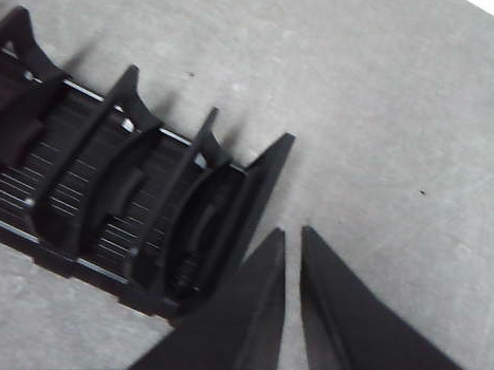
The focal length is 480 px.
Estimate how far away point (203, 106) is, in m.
0.382
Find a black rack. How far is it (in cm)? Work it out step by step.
Location: (106, 210)
Edges: (33, 258), (117, 81)
Apparent span = √((117 - 33)² + (258 - 81)²) = 196 px
Physical span ≈ 11.6 cm
Distance from the camera = focal length × physical span / apparent span = 480 × 11.6 / 196 = 28.4 cm
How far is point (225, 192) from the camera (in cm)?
34.3
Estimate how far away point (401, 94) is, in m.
0.470
